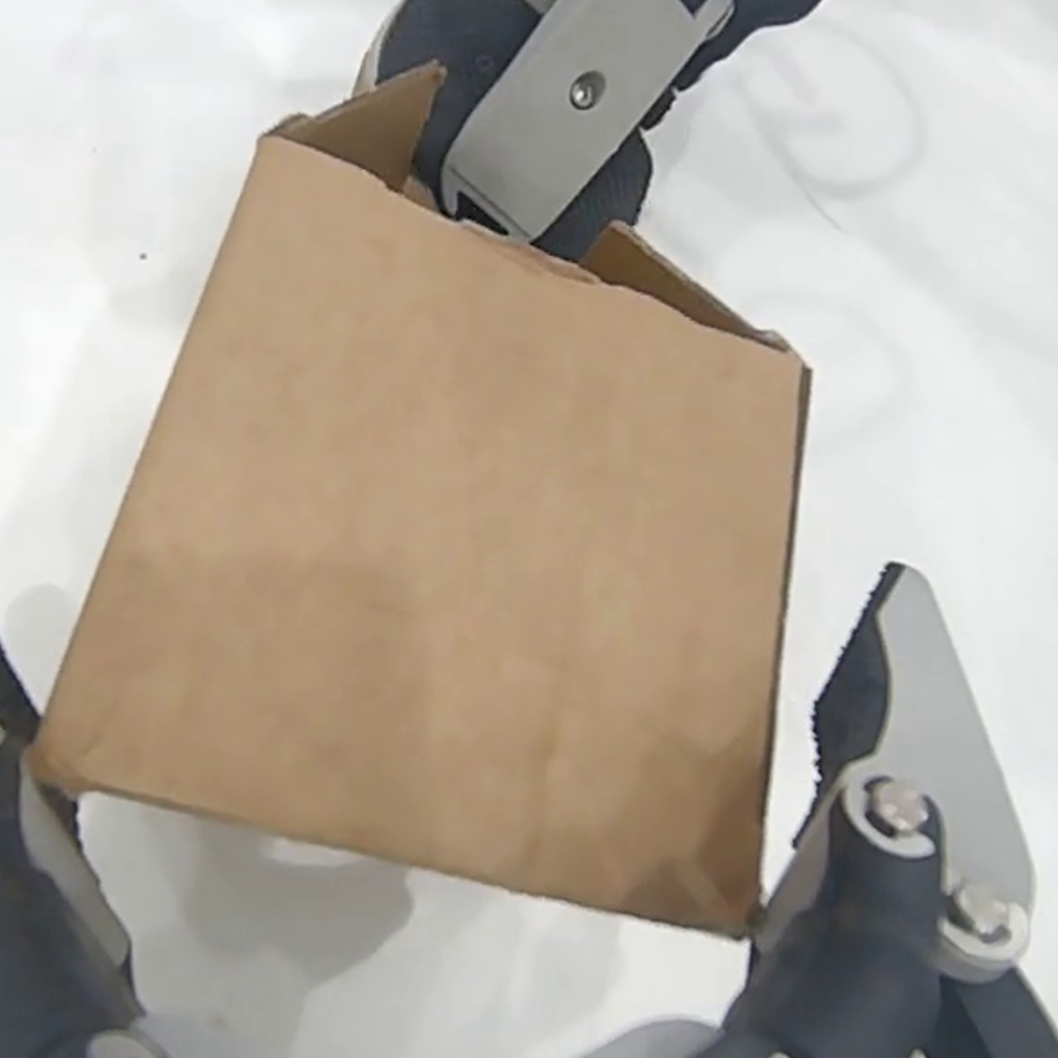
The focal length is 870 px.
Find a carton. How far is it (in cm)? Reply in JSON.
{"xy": [447, 570], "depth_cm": 9.9}
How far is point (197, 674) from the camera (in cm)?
8.8
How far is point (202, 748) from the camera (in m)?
0.086
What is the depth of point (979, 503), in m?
0.236
